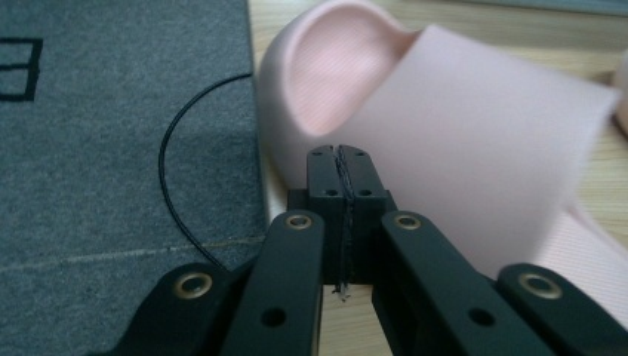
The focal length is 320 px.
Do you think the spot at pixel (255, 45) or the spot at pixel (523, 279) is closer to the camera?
The spot at pixel (523, 279).
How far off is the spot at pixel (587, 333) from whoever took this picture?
Around 4.9 cm.
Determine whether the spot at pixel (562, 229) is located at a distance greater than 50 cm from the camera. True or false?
False.
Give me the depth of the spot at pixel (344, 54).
Around 17.1 cm.
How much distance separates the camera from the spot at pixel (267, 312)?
Around 5.2 cm.
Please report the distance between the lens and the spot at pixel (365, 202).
Around 8.1 cm.
